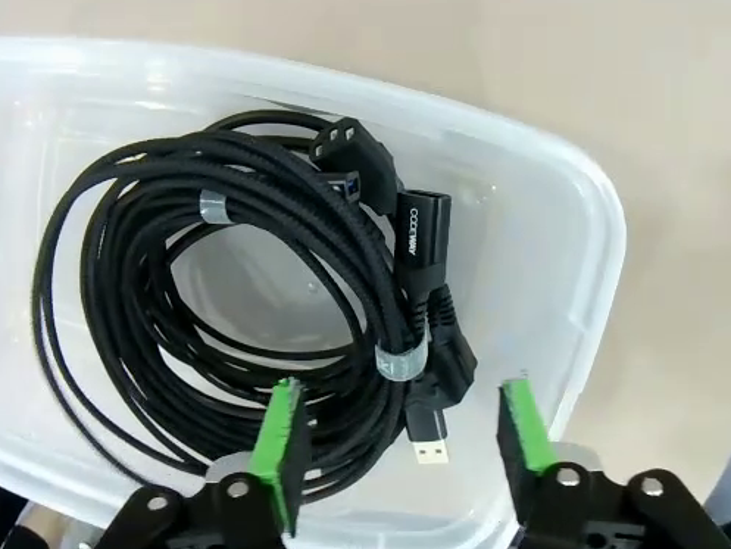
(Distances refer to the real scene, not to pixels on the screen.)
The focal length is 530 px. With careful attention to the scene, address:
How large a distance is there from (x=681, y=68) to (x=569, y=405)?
0.212 metres

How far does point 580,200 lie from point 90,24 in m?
0.276

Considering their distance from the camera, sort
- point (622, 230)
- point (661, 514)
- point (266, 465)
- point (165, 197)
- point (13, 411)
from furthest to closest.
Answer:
point (13, 411), point (165, 197), point (622, 230), point (266, 465), point (661, 514)

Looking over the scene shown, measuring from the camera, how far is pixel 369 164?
198 millimetres

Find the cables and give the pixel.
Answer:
(216, 277)

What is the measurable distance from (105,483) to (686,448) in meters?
0.390

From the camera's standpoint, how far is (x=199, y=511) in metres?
0.098

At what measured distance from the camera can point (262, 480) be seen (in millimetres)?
106

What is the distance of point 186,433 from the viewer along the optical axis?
23.4 cm

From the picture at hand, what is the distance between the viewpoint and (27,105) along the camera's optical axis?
26.0cm

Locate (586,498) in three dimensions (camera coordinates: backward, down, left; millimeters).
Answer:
(-92, 44, -43)

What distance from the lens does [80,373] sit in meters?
0.306

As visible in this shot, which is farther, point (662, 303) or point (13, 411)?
point (662, 303)

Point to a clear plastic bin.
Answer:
[553, 249]

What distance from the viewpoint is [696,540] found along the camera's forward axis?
0.075m

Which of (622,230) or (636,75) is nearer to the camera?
(622,230)

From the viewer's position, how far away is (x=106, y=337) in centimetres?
22.0

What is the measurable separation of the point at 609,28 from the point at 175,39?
0.239 m

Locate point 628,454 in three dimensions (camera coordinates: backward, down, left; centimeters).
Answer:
(-34.0, 13.2, -18.9)
